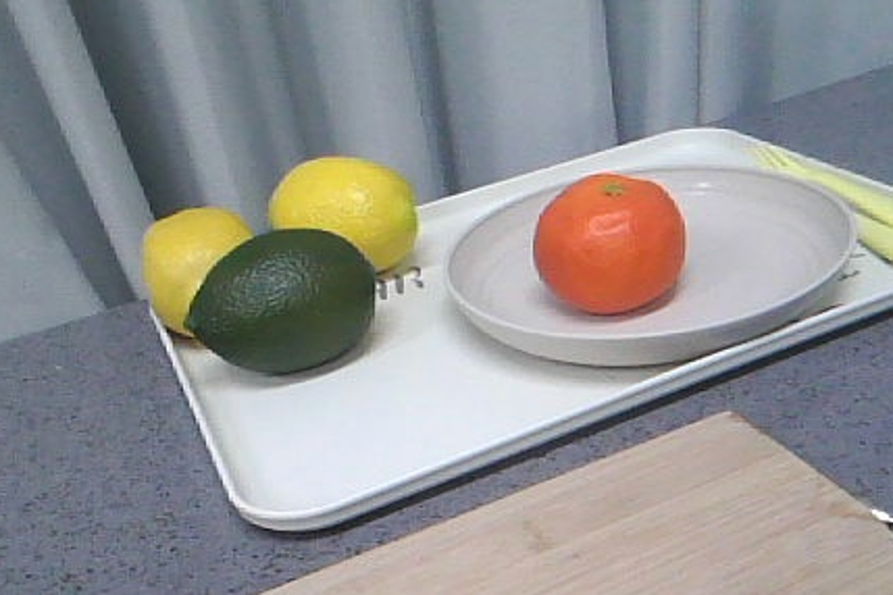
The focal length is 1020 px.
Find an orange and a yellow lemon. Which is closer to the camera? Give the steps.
Orange: pixel (610, 238), depth ~ 45.2 cm
Yellow lemon: pixel (350, 196), depth ~ 52.6 cm
Depths: 45.2 < 52.6
Closer to the camera: orange
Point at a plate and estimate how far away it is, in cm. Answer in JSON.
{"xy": [771, 238], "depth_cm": 53.3}
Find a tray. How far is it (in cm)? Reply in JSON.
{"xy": [313, 450], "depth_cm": 42.9}
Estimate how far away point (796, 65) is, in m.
0.764
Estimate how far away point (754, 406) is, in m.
0.417
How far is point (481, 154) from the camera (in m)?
0.686
